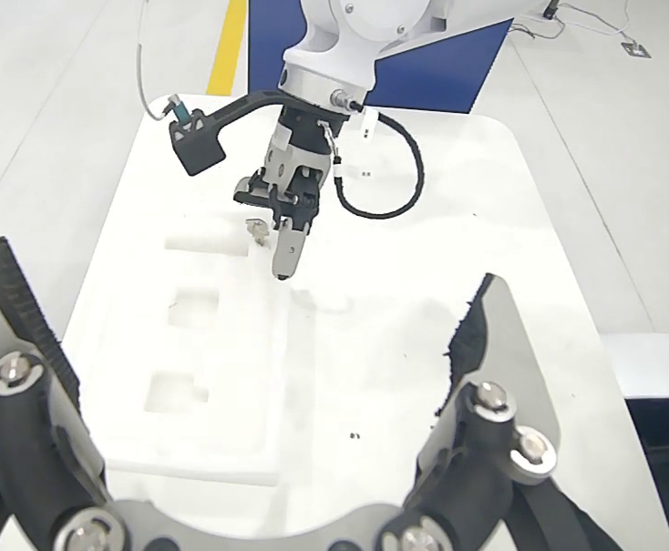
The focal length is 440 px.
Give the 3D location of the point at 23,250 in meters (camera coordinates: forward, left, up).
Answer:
(1.146, 0.918, 0.069)

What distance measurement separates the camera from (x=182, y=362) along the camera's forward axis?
1.356 ft

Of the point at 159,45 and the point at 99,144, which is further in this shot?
the point at 159,45

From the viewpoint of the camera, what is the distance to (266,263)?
0.494 meters

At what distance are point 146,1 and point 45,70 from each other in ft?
2.188

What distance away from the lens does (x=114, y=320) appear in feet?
1.386

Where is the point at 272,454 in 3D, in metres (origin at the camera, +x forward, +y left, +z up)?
(0.377, 0.053, -0.155)

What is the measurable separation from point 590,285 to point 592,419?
1093 mm

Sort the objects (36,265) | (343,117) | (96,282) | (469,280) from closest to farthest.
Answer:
1. (343,117)
2. (96,282)
3. (469,280)
4. (36,265)

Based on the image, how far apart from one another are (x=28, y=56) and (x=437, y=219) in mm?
1990

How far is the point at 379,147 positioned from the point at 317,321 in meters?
0.328

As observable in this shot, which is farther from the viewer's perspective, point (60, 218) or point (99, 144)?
point (99, 144)

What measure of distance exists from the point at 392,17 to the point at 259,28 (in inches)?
18.72

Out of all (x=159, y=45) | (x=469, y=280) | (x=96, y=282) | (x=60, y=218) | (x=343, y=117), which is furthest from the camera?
(x=159, y=45)

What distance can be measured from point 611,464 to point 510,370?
460 millimetres

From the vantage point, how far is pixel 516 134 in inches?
71.55

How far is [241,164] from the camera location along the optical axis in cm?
62.1

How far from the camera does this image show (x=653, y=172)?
1.815 meters

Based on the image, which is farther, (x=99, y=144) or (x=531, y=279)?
(x=99, y=144)

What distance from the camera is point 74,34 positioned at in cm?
175.6

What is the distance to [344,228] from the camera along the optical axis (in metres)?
0.581

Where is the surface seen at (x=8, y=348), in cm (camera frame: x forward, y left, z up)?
(7.8, 6.5, -1.5)

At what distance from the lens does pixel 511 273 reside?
0.584 metres
